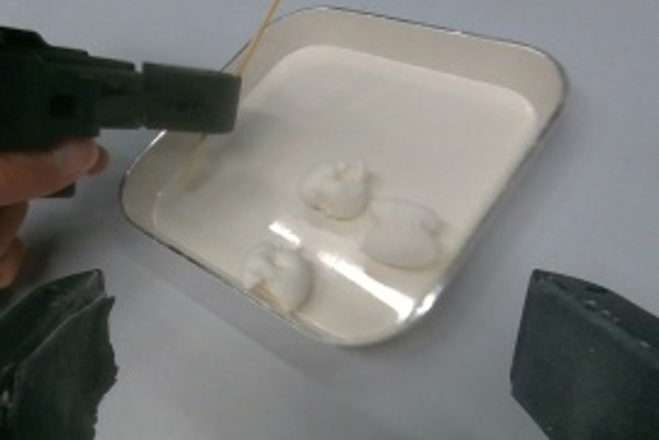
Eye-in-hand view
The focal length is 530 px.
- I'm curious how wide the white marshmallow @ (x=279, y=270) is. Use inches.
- 1.0 inches
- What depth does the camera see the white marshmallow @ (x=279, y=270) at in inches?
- 7.7 inches
